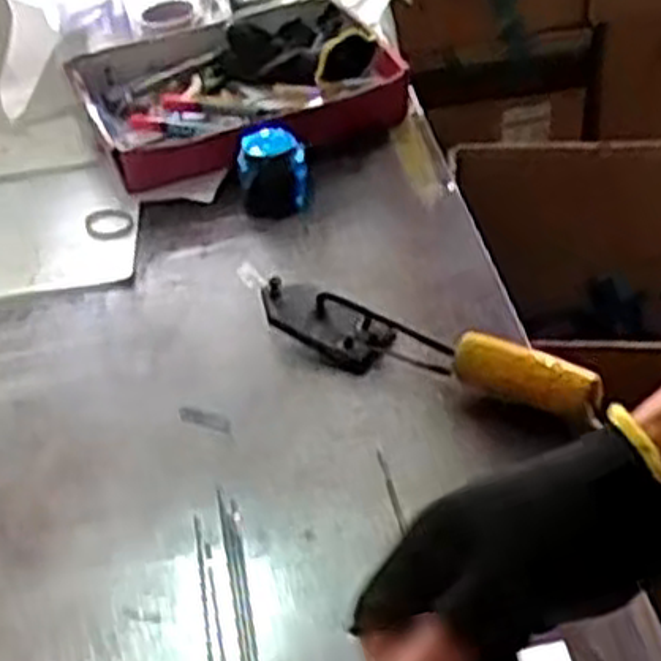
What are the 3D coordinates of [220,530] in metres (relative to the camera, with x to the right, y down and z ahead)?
(-0.073, 0.133, 0.716)

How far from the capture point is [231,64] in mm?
1217

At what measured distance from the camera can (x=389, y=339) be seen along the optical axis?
81.6cm

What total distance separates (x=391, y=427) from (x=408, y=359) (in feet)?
0.21

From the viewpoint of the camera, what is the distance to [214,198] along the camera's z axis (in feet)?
3.41

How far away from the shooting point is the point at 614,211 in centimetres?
141.2

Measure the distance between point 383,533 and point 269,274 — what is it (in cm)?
28.6

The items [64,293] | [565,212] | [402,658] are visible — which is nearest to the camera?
[402,658]

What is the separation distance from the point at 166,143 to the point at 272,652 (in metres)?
0.58

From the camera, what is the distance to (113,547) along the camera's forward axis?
2.287 feet

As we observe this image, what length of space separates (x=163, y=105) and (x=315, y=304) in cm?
41.7

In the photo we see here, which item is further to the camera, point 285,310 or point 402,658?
point 285,310

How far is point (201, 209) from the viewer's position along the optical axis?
101.4 cm

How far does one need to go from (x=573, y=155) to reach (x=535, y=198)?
7.9 centimetres

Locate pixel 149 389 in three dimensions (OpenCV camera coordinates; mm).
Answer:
(-135, 44, 799)

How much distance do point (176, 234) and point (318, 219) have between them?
0.14 metres

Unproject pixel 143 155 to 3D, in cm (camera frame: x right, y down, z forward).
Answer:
(-17.8, -16.5, 102.2)

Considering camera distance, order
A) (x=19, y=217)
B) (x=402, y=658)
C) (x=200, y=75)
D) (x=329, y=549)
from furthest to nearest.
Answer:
(x=200, y=75) → (x=19, y=217) → (x=329, y=549) → (x=402, y=658)

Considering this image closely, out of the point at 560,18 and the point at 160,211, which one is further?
the point at 560,18

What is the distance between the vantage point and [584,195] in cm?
140.8

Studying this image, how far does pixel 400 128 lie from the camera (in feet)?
3.54

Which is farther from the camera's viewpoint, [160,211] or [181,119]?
[181,119]

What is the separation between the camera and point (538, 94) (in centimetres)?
216.6
